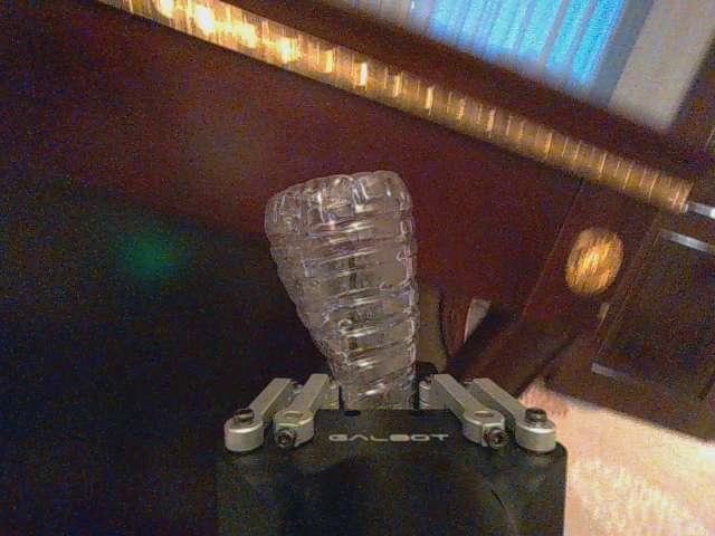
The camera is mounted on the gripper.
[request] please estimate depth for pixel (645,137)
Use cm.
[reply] About 28.3 centimeters.
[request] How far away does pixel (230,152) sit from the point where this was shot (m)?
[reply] About 0.270 meters.
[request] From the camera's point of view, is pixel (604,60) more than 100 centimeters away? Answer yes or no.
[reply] yes
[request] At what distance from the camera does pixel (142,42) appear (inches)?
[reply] Around 9.6 inches.
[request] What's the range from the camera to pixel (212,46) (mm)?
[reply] It's about 248 millimeters away.
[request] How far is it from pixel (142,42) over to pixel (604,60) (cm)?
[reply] My estimate is 302.3 centimeters.
